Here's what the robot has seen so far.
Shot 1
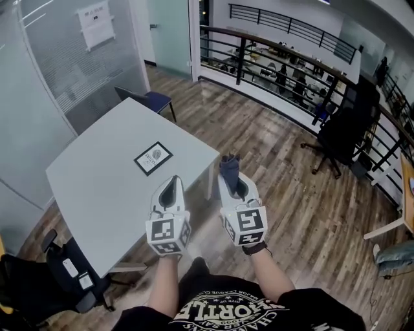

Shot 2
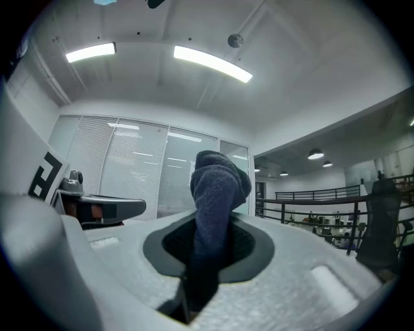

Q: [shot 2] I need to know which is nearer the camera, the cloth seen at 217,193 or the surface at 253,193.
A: the cloth seen at 217,193
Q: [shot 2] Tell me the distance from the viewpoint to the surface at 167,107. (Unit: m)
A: about 2.12 m
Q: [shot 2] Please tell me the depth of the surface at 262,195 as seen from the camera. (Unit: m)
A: about 5.17 m
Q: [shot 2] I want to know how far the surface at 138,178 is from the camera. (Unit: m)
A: about 1.57 m
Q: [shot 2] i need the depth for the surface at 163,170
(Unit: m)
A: about 1.79 m
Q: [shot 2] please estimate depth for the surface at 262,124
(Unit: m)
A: about 2.60 m
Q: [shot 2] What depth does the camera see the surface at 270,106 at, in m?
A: about 2.31 m
